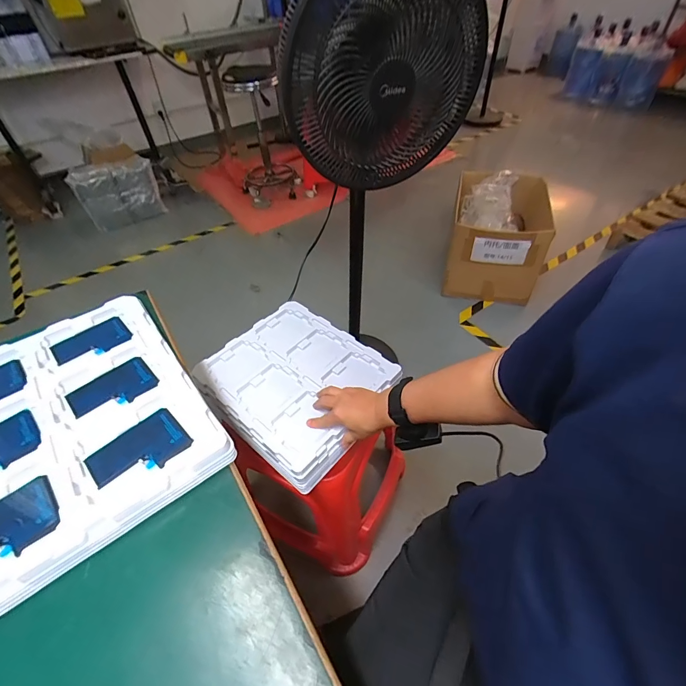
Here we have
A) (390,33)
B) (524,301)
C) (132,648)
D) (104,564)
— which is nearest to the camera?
(132,648)

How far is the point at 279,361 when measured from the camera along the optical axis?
732mm

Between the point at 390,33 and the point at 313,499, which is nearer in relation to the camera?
the point at 390,33

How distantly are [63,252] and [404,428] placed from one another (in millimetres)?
2334

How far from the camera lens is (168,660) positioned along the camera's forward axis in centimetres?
28.6

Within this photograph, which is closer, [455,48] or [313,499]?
[455,48]

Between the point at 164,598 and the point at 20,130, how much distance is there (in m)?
2.738

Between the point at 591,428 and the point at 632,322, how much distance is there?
56 mm

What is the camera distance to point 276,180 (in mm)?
2249

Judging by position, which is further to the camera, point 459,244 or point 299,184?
point 299,184

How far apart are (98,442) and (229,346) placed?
0.390 meters

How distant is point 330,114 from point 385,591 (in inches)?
26.60

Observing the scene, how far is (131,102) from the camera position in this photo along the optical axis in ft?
6.996

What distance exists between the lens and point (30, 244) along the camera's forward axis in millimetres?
1958

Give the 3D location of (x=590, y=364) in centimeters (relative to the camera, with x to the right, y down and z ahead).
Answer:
(12.7, 1.1, 19.0)

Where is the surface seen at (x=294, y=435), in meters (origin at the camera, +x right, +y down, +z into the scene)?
(-0.082, 0.156, 0.624)

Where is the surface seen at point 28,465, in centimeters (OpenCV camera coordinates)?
(-31.2, 12.2, 36.5)

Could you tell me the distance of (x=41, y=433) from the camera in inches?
15.23

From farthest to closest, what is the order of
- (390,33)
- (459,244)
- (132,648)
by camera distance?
1. (459,244)
2. (390,33)
3. (132,648)

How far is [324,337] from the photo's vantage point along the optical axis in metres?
0.780

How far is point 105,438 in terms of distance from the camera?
1.264 feet

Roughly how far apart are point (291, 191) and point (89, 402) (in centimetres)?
205.6

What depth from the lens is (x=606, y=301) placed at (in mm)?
184
